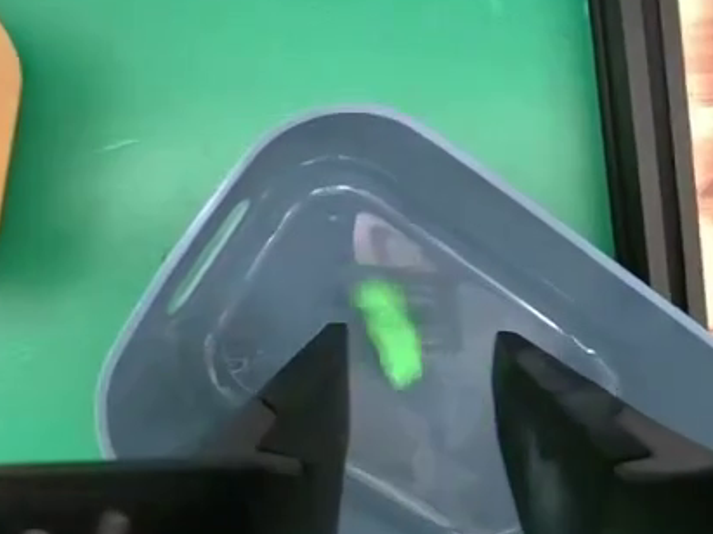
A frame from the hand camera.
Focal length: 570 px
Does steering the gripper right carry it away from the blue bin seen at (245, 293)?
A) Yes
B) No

A

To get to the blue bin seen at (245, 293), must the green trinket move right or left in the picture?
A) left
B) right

A

